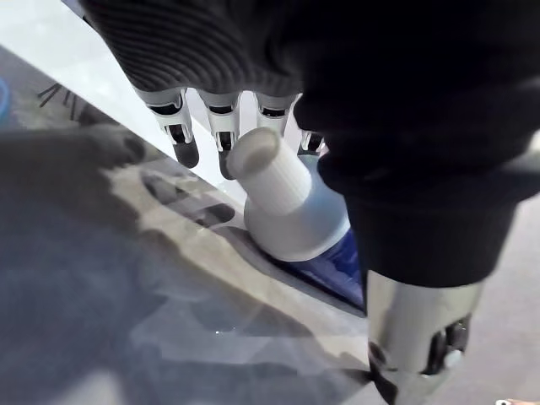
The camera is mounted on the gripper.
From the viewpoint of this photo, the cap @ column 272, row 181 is 9.4cm away.
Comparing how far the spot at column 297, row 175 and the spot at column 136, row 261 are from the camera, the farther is the spot at column 297, row 175.
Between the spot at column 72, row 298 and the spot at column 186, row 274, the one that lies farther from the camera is the spot at column 186, row 274.
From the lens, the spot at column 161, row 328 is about 6.5cm away.
